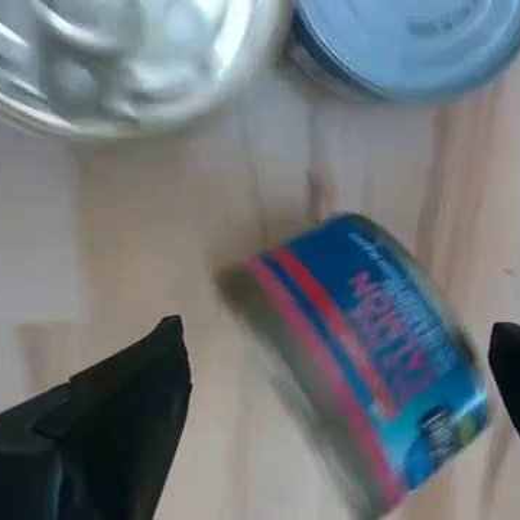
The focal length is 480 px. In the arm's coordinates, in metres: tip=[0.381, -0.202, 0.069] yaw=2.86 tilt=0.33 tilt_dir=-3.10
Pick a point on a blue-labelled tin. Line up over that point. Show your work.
Blue-labelled tin: pixel (335, 298)
Going straight down, the gripper lands at: (354, 342)
Gap right in the image ≈ -0.001 m
Gap up in the image ≈ 0.008 m
Image right, in the arm's axes = (cos(yaw), sin(yaw)) = (cos(2.86), sin(2.86)) = (-0.961, 0.278)
Image up, in the arm's axes = (-sin(yaw), cos(yaw)) = (-0.278, -0.961)
Move = gap right * image right + gap up * image up = -0.001 * (-0.961, 0.278) + 0.008 * (-0.278, -0.961) = (-0.001, -0.008) m
New position = tip + move = (0.381, -0.202) + (-0.001, -0.008) = (0.380, -0.210) m
Distance to move = sqrt((-0.001)^2 + (-0.008)^2) = 0.008 m
Lined up before moving (within 0.02 m)? 0.008 < 0.02, so yes
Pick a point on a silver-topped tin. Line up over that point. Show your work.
Silver-topped tin: pixel (91, 70)
Going straight down, the gripper lands at: (354, 342)
Gap right in the image ≈ -0.053 m
Gap up in the image ≈ 0.061 m
Image right, in the arm's axes = (cos(yaw), sin(yaw)) = (cos(2.86), sin(2.86)) = (-0.961, 0.278)
Image up, in the arm's axes = (-sin(yaw), cos(yaw)) = (-0.278, -0.961)
Move = gap right * image right + gap up * image up = -0.053 * (-0.961, 0.278) + 0.061 * (-0.278, -0.961) = (0.034, -0.073) m
New position = tip + move = (0.381, -0.202) + (0.034, -0.073) = (0.415, -0.275) m
Distance to move = sqrt(0.034^2 + (-0.073)^2) = 0.081 m
Lined up before moving (within 0.02 m)? 0.081 >= 0.02, so no
